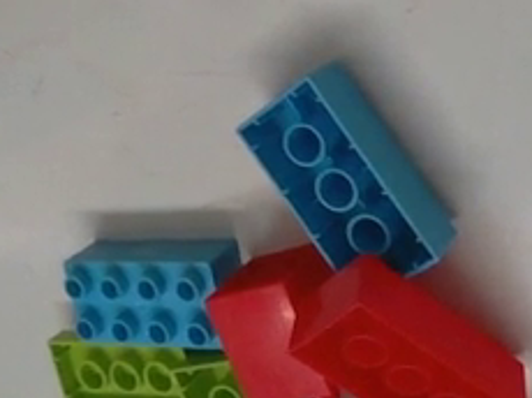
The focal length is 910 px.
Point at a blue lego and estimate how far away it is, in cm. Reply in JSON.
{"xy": [137, 290], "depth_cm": 30.7}
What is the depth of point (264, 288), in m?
0.27
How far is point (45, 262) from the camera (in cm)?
35.7
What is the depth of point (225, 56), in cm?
29.6
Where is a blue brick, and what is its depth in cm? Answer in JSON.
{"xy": [327, 149], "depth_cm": 26.1}
